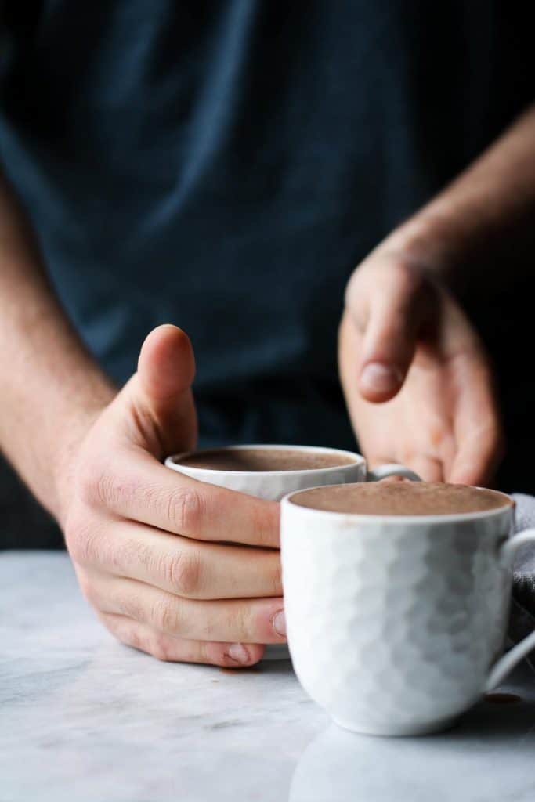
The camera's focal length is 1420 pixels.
Camera-to-mug rim at (399,517) range?
A) 54.4 cm B) 118.4 cm
A) 54.4 cm
Quick check: width of the white mug at (286,483)?
A) 9.4 cm B) 18.9 cm C) 4.7 cm D) 38.2 cm
A) 9.4 cm
What would the mug rim at (399,517) measure tip to tip?
A) 14.1 cm B) 8.9 cm
B) 8.9 cm
